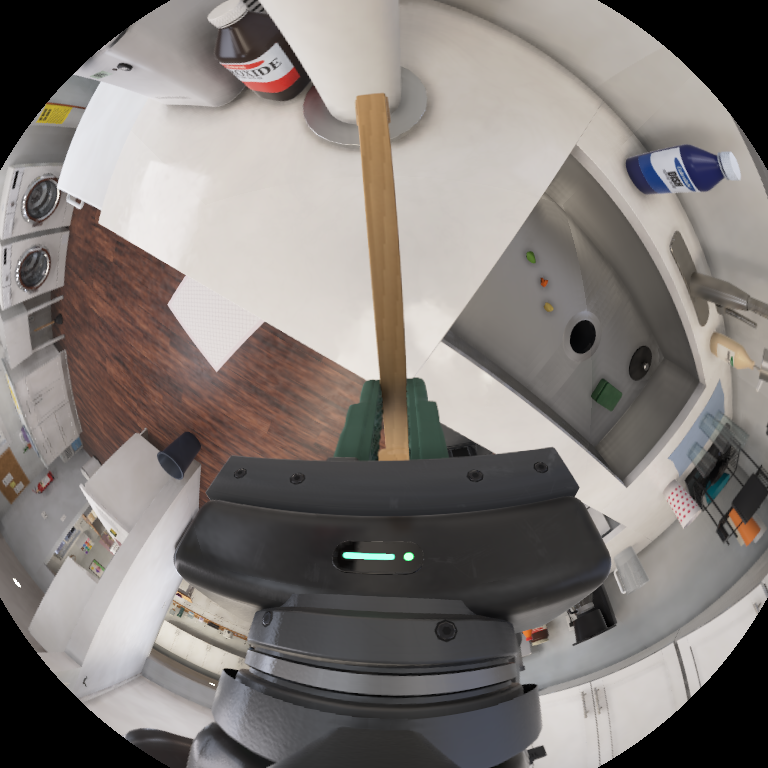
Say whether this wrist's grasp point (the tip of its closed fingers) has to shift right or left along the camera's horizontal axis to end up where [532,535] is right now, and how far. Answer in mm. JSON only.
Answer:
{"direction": "right", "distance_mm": 27}

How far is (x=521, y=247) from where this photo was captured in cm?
44.7

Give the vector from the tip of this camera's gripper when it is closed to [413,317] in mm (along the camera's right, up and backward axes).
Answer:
(31, 91, -170)

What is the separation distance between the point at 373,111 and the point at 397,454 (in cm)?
21.1

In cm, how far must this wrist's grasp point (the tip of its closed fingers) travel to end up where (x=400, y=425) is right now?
2.1

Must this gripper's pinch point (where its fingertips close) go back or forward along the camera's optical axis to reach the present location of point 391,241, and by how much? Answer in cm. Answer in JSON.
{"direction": "back", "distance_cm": 4.6}

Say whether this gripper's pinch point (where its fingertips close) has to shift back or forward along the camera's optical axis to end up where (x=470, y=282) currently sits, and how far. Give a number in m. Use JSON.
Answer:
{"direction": "forward", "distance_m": 0.144}

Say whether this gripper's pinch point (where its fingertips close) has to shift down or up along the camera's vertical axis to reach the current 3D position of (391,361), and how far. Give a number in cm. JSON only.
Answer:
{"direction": "up", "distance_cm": 1.8}

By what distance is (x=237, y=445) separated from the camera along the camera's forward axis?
169.4 cm

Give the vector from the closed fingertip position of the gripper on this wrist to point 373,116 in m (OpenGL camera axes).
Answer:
(-0.012, 0.142, 0.078)

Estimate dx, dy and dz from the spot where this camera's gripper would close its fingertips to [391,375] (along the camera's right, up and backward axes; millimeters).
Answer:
(-2, 10, 14)

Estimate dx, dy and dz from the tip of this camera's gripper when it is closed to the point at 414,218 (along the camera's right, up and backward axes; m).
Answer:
(0.030, 0.206, -0.113)

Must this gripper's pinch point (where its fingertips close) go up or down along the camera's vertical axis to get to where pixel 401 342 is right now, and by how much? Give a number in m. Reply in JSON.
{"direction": "up", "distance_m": 0.028}

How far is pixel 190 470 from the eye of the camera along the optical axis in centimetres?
173.4

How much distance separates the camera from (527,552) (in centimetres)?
4.2

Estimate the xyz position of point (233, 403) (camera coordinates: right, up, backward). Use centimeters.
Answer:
(-97.8, -12.7, -152.9)

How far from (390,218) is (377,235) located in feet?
0.04

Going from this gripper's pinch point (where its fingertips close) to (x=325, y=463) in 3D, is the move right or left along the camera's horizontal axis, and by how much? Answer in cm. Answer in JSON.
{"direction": "left", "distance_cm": 2.4}

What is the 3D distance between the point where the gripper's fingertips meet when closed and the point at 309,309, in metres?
0.23
